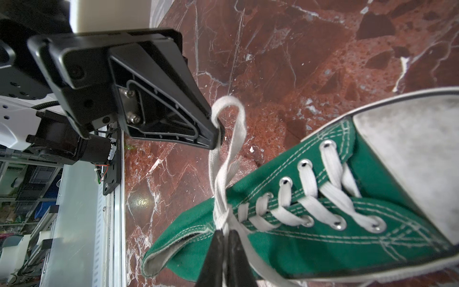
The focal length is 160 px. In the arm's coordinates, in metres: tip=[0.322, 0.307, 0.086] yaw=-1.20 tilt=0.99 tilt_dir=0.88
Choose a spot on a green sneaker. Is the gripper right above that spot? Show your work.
Green sneaker: pixel (376, 231)
Going straight down, the gripper lands at: (244, 232)
Error right in the picture: about 0.073 m
Error up in the picture: about 0.003 m
Picture right, in the arm's axes = (cos(yaw), sin(yaw)) = (cos(-1.20), sin(-1.20)) = (0.362, -0.932)
Picture up, in the arm's axes = (-sin(yaw), cos(yaw)) = (0.932, 0.362)
Move = error right * picture right + error up * picture up = 0.073 * (0.362, -0.932) + 0.003 * (0.932, 0.362) = (0.029, -0.067) m
New position = tip + move = (0.322, 0.307) + (0.029, -0.067) = (0.351, 0.240) m
Distance to move = sqrt(0.029^2 + (-0.067)^2) = 0.073 m
Lined up (within 0.02 m)? 0.073 >= 0.02, so no
